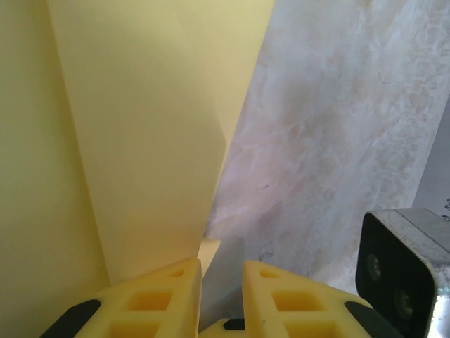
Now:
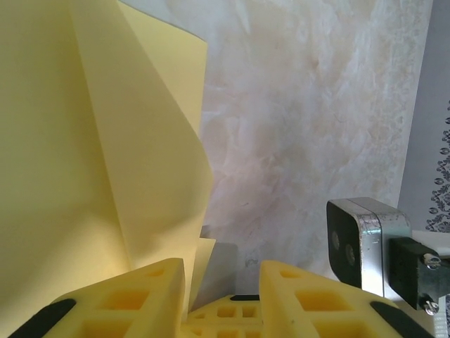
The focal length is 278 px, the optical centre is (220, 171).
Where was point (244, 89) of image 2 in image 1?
[276, 24]
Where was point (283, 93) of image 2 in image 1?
[325, 37]
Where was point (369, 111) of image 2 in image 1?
[414, 72]
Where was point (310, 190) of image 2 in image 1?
[340, 167]
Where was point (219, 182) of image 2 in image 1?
[234, 158]
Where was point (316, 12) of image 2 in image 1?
out of view
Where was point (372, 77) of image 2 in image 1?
[426, 28]
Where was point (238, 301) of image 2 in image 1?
moved
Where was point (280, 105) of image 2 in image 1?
[319, 55]
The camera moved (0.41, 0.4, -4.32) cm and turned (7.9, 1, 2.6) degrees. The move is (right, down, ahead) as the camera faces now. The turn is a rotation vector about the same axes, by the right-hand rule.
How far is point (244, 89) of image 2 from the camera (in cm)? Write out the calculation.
Same point in image 1: (276, 24)
Lens distortion: small
With the camera's turn undone = (276, 24) rotated by (-7.9, -1, -2.6) degrees = (262, 68)
Parallax in y = 68 − 89 = -21 px
Pixels from centre = 68 − 171 = -103 px
Depth = (focal length × move down − pixels from centre × move ahead) ÷ parallax = (278 × 0.4 − (-103) × (-4.32)) ÷ (-21) = (111.2 − 444.96) ÷ (-21) = -333.76 ÷ (-21) = 15.9 cm
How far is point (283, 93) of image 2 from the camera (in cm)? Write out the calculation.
Same point in image 1: (325, 37)
Lens distortion: small
With the camera's turn undone = (325, 37) rotated by (-7.9, -1, -2.6) degrees = (309, 78)
Parallax in x = 309 − 283 = 26 px
Pixels from centre = 309 − 220 = 89 px
Depth = (focal length × move right − pixels from centre × move ahead) ÷ parallax = (278 × 0.41 − 89 × (-4.32)) ÷ 26 = (113.98 − (-384.48)) ÷ 26 = 498.46 ÷ 26 = 19.2 cm
